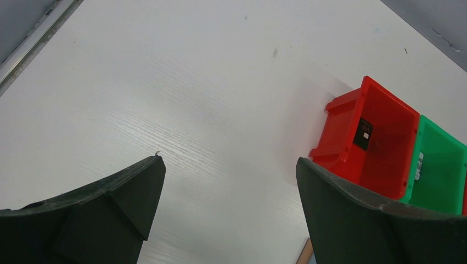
gripper advance needed to reach the red bin @ (364, 150)	166 mm
L/R of the red bin @ (364, 150) w.r.t. gripper	Right
